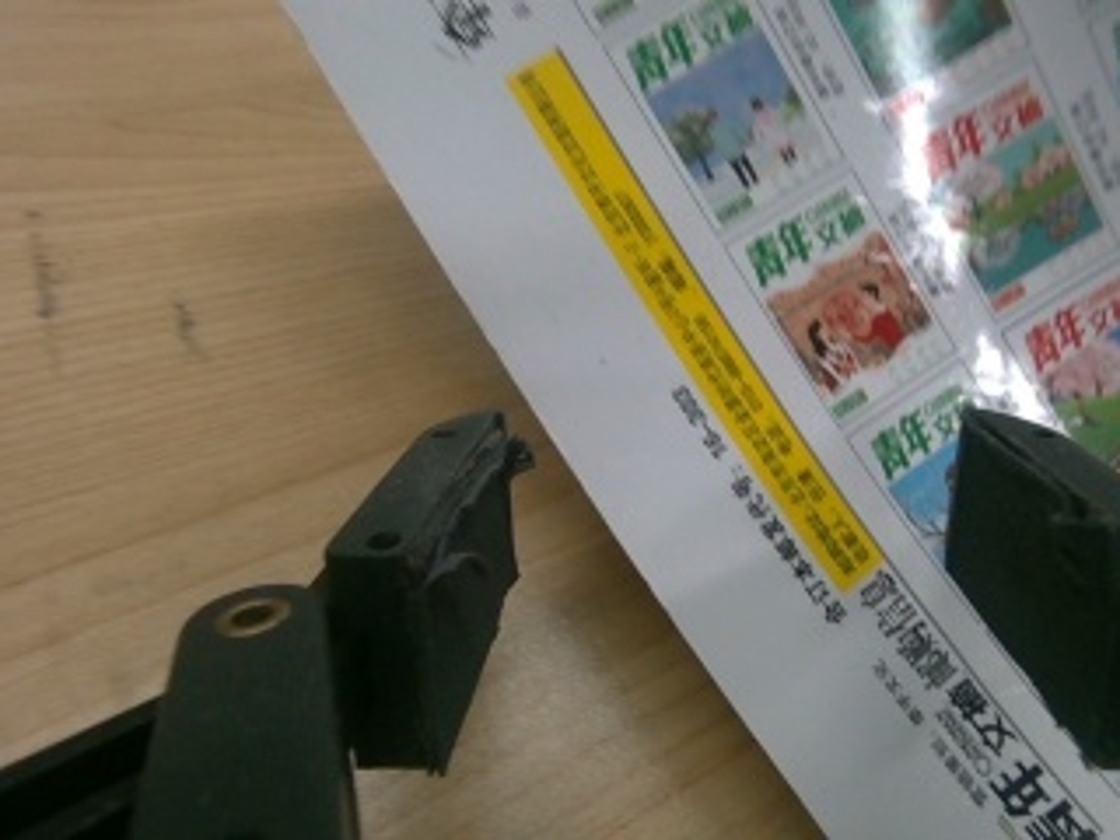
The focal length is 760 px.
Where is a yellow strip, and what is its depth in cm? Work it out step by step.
Position in the image: (680, 316)
Opposite edges: (530, 64), (860, 580)
Apparent span = sqrt((860 - 530)**2 + (580 - 64)**2) = 612 px
Real span ~ 8.5 cm
Depth = focal length * real span / apparent span = 760 * 8.5 / 612 = 10.6 cm
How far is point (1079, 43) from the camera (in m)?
0.126
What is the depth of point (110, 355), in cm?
13.7
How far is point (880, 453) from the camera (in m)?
0.112
